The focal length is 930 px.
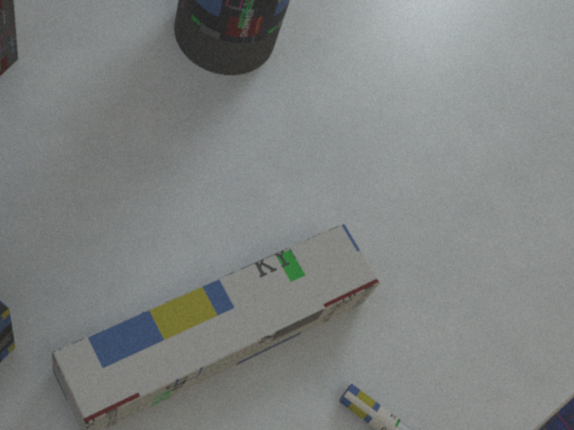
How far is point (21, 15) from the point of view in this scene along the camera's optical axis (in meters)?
0.661

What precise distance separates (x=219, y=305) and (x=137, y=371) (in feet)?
0.205

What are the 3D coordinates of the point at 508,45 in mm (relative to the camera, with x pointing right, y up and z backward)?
(179, 137, -746)

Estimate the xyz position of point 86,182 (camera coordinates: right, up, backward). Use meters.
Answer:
(-0.133, 0.022, -0.616)

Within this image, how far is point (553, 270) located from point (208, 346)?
0.268 metres

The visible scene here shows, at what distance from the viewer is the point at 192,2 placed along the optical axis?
0.625 metres

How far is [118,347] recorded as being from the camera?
0.533m

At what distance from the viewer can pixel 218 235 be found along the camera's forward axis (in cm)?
62.0

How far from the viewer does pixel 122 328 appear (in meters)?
0.538

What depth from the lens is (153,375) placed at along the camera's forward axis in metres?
0.530

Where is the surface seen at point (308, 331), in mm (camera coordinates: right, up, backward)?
(14, -76, -604)

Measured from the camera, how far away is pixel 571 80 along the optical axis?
0.744m

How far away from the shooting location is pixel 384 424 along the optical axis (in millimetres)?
574

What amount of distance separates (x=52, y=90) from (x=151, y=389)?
0.764ft

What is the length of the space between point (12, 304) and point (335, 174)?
0.777 feet

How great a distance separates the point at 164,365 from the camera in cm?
53.4
